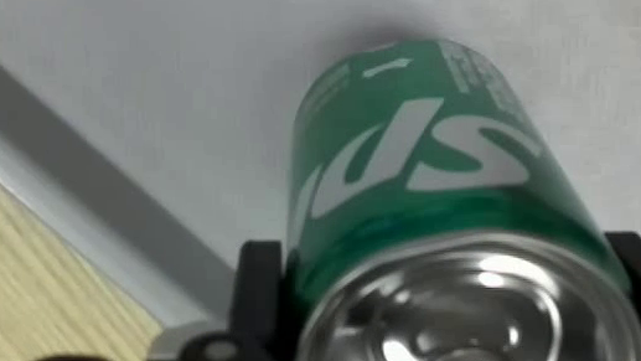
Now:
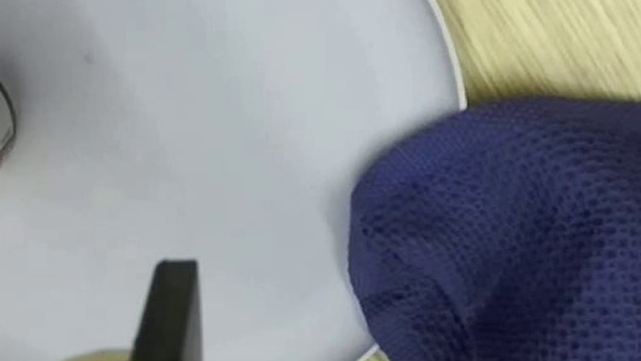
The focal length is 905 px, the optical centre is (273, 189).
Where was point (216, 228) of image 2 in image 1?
out of view
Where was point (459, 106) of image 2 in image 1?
out of view
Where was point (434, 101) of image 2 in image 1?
out of view
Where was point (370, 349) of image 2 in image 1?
out of view
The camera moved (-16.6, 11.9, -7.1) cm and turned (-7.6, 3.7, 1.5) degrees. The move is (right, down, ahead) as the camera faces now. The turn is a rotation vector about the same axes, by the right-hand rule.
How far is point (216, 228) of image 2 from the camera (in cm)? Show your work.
Same point in image 1: out of view, so can't triangulate
Depth ≈ 38.1 cm
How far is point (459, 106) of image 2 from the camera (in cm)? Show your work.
Same point in image 1: out of view, so can't triangulate
Depth ≈ 35.0 cm
